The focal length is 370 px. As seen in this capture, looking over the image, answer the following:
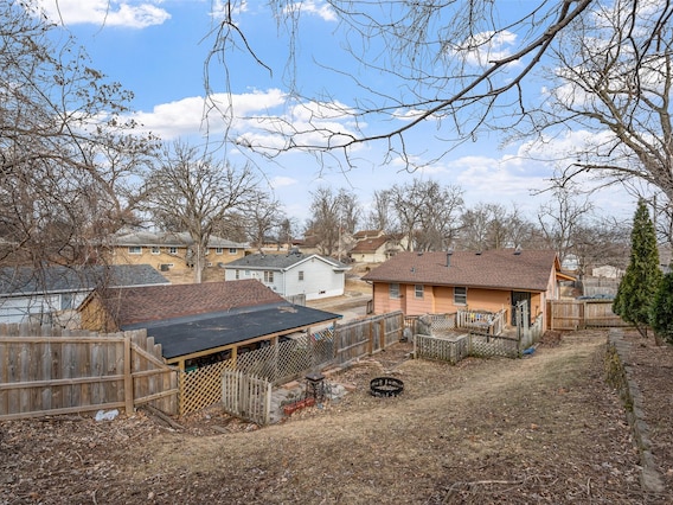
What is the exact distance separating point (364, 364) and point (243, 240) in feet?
125

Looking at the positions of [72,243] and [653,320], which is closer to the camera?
[72,243]

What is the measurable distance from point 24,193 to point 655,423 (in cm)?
760

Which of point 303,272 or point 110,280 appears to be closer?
point 110,280

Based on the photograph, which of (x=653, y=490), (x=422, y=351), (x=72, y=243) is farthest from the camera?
(x=422, y=351)

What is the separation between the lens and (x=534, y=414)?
5.20 metres

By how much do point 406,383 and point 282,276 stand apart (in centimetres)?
1877

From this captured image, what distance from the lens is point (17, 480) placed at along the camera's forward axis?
13.6ft

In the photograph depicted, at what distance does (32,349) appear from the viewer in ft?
20.0

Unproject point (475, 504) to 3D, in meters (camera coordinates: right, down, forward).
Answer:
(1.17, 2.11, 3.09)

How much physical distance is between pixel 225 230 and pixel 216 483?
90.1 feet

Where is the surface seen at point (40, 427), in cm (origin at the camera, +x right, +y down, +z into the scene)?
(-437, 259, 576)

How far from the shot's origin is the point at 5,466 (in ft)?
14.5

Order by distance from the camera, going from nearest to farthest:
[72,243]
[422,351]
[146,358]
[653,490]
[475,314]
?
[653,490]
[72,243]
[146,358]
[422,351]
[475,314]

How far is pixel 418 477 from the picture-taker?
3.74 metres

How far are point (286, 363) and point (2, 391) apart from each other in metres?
5.93

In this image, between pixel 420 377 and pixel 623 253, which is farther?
pixel 623 253

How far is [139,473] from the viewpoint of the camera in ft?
14.3

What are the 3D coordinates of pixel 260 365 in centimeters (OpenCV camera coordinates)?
(-195, 291, 973)

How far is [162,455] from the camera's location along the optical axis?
4.96 m

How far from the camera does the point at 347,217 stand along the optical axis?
51.9 meters

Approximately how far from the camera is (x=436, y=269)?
1954cm

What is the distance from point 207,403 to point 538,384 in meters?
6.91
